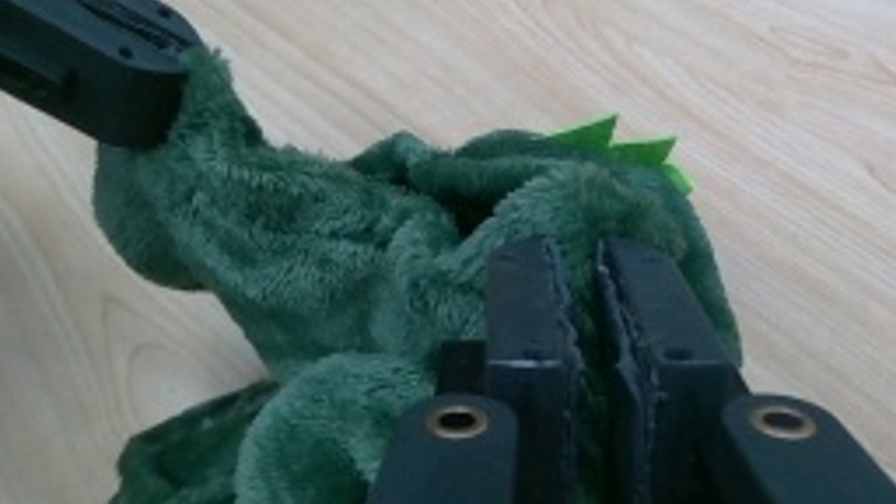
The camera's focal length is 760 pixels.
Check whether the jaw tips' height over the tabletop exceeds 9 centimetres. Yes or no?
Yes
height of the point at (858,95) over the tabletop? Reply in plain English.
It's 0 centimetres up.
